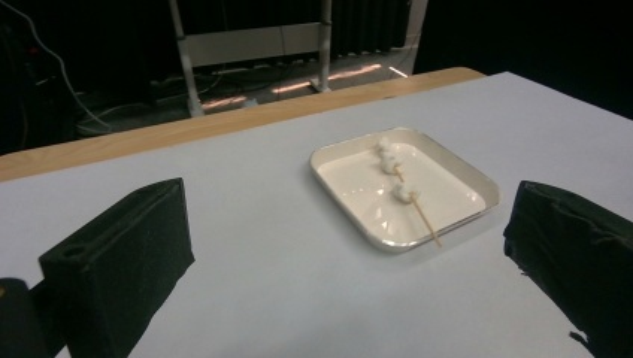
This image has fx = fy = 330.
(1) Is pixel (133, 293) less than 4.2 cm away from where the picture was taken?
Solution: no
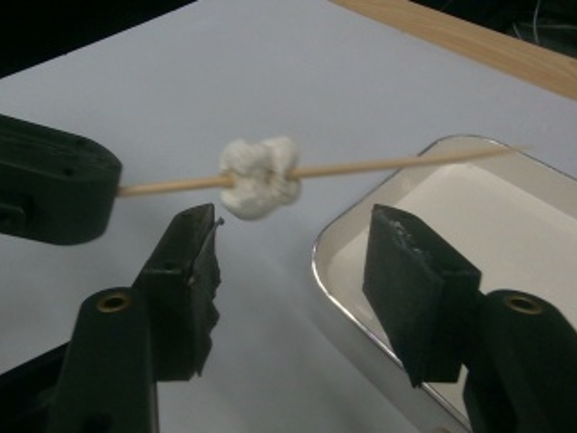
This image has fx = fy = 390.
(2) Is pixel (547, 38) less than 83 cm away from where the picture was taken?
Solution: no
